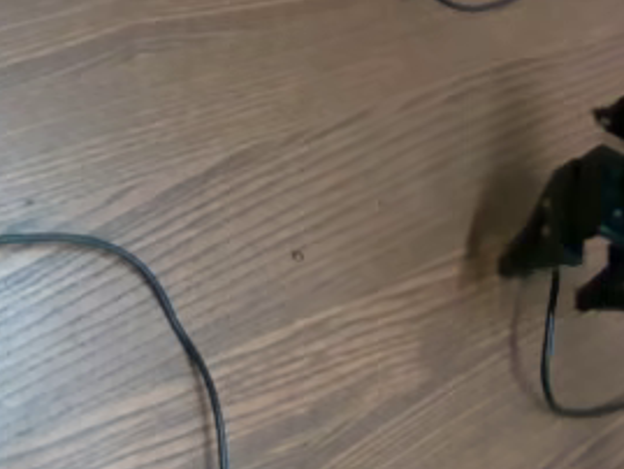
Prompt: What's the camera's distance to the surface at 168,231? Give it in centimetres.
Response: In camera coordinates, the surface at 168,231 has a depth of 47 centimetres.

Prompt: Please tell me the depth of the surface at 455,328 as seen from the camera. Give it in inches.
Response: Looking through the camera, the surface at 455,328 is about 22 inches away.

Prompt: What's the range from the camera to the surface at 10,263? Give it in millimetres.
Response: In camera coordinates, the surface at 10,263 has a depth of 416 millimetres.

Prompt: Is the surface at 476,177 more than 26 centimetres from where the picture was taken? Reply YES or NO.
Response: YES

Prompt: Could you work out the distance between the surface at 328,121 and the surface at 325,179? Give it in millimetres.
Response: Going straight from the surface at 328,121 to the surface at 325,179 covers 43 millimetres.

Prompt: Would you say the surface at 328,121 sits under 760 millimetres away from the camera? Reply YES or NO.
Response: YES

